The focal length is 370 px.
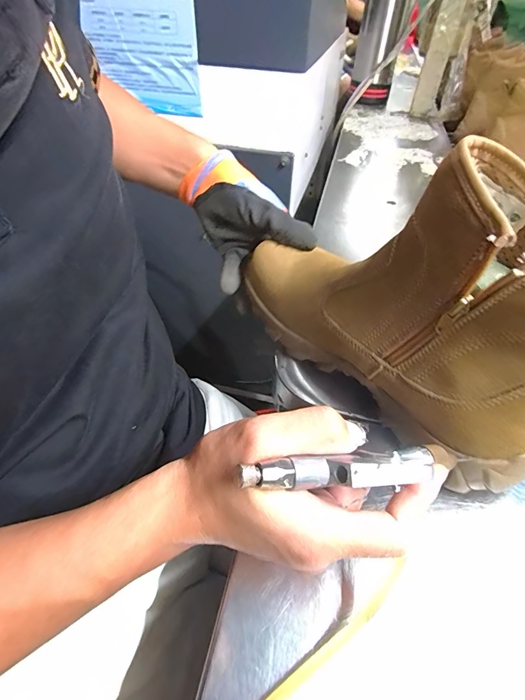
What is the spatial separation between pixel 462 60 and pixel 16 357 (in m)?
1.223

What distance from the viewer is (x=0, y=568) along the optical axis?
6.49 inches

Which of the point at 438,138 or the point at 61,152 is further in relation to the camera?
the point at 438,138

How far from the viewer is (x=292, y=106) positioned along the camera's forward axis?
1104 millimetres

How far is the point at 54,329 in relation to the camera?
0.191 meters

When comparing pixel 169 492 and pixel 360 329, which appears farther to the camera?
pixel 360 329

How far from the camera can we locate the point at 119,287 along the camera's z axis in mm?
255

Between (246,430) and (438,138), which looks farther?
(438,138)

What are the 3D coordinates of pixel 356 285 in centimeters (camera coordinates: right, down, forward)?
(6.6, -4.5, 25.7)

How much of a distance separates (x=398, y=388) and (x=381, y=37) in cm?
115.9

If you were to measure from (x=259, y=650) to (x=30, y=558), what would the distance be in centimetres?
12.2

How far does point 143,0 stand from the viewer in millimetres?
537

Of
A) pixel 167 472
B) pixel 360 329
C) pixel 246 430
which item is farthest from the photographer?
pixel 360 329

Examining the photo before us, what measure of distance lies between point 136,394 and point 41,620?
14.2 centimetres

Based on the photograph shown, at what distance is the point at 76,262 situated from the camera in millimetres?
202

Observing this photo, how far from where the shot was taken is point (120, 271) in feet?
0.833

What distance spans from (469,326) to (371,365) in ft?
0.235

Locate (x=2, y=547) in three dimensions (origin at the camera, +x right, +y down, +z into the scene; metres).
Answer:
(-0.124, 0.094, 0.174)

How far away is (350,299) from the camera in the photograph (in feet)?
0.854

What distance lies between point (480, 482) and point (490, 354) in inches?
3.54

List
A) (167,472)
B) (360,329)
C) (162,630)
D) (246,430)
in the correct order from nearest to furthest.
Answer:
(246,430) → (167,472) → (360,329) → (162,630)

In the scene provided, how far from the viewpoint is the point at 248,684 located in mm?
180

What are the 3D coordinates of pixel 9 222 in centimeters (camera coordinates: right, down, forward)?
(-11.9, -5.9, 17.1)
